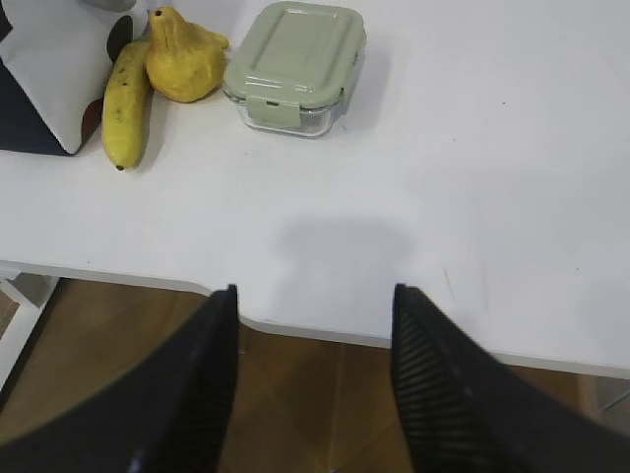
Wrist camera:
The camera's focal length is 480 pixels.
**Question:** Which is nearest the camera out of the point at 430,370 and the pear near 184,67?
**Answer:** The point at 430,370

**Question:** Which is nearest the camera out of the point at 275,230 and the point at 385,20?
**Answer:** The point at 275,230

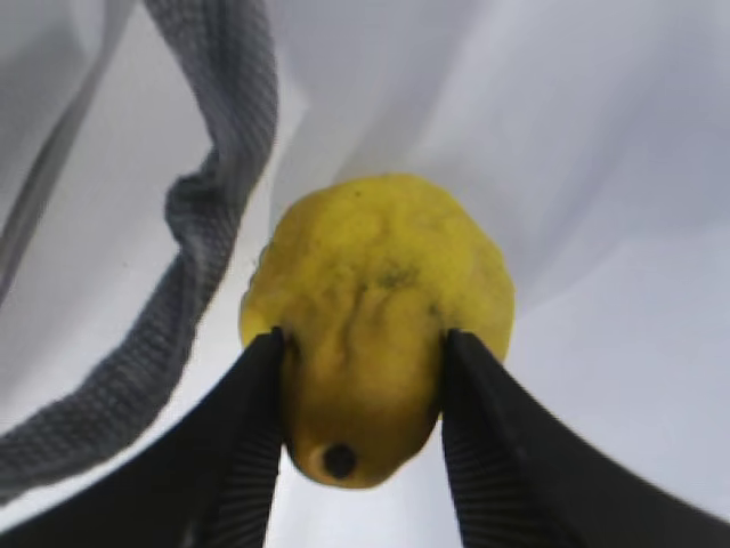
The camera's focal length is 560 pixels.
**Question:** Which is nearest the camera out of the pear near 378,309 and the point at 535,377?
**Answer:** The pear near 378,309

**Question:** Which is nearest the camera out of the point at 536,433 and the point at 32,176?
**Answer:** The point at 536,433

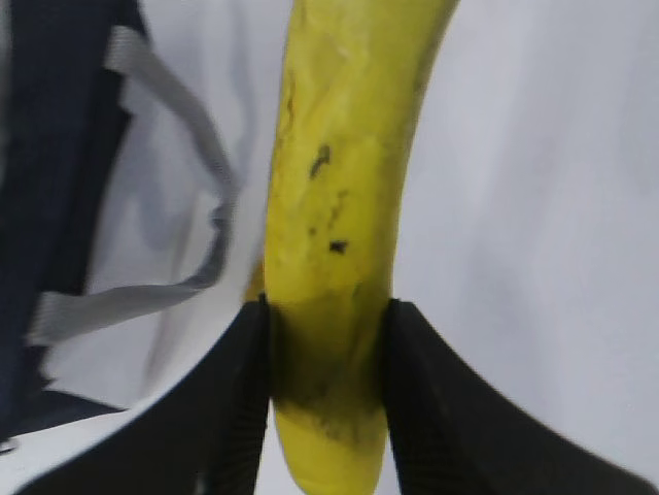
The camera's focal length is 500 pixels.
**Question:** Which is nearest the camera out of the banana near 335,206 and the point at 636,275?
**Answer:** The banana near 335,206

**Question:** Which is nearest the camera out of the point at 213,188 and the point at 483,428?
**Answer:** The point at 483,428

